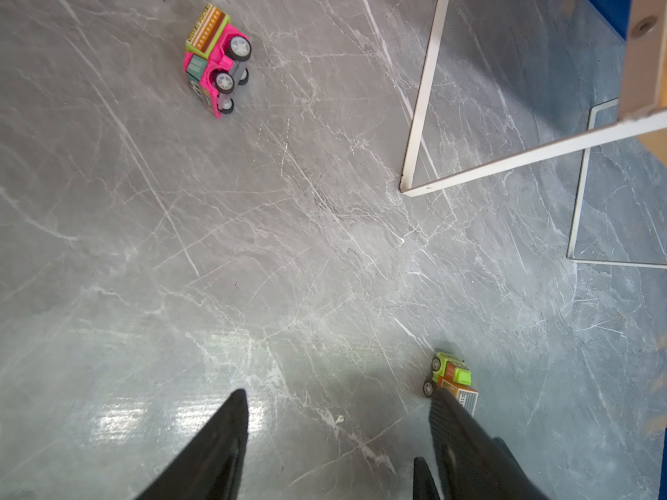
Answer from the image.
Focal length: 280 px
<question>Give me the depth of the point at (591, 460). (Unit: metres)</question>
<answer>0.406</answer>
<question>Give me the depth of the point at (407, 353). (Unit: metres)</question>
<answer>0.262</answer>
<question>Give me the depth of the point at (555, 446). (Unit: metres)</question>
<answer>0.367</answer>
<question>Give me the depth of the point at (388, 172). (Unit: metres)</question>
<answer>0.247</answer>
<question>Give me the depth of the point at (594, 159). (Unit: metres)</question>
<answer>0.386</answer>
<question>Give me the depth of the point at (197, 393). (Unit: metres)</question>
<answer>0.193</answer>
